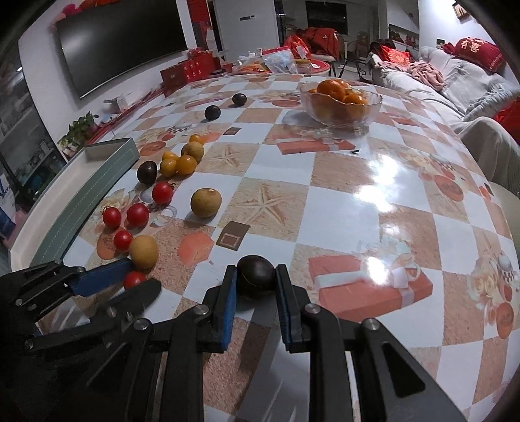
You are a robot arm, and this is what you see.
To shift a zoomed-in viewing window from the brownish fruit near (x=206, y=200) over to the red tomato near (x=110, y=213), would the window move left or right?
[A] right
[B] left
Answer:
[B] left
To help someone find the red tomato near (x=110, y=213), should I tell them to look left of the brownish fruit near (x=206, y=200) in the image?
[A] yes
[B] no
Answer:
[A] yes
